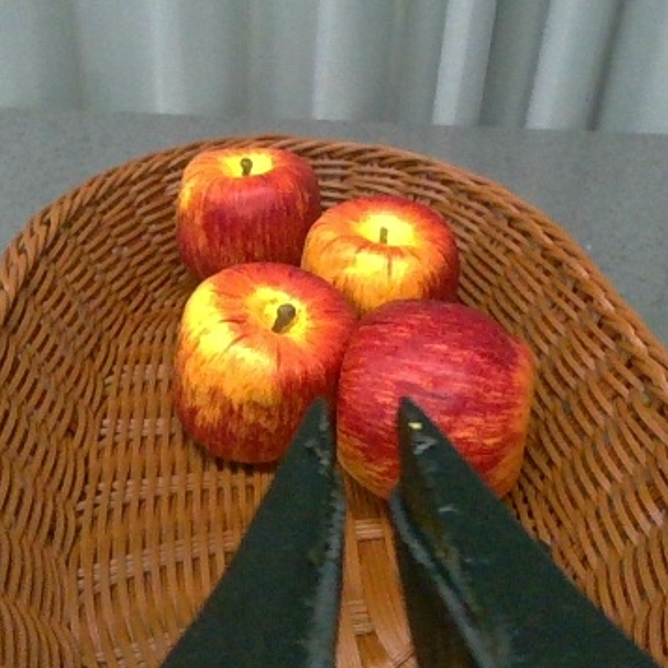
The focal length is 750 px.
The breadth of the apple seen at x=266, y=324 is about 5.6 centimetres.
